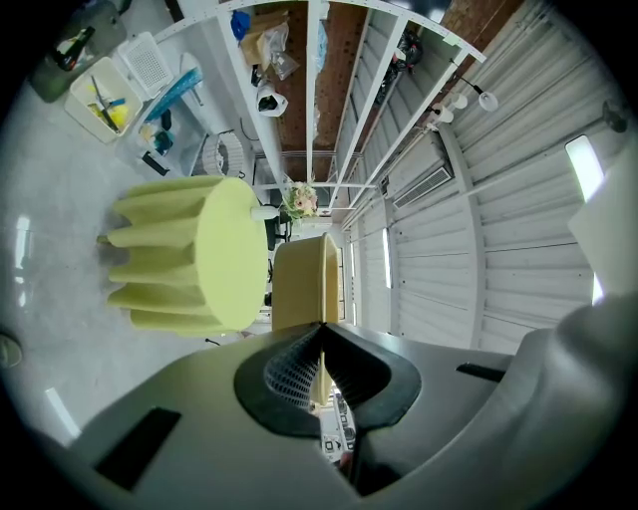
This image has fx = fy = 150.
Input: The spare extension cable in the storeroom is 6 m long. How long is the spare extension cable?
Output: The spare extension cable is 6 m long.
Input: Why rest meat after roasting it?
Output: Resting lets the juices settle back through the meat, so less runs out when it is cut.
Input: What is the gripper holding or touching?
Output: The gripper seems to be holding a tan, open-looking container or bin between its jaws.
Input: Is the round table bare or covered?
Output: The round table is covered with a draped cloth.
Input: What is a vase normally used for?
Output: A vase is normally used for holding flowers.
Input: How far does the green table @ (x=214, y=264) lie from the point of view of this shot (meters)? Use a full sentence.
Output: The green table @ (x=214, y=264) lies at roughly 0.39 m from the camera.
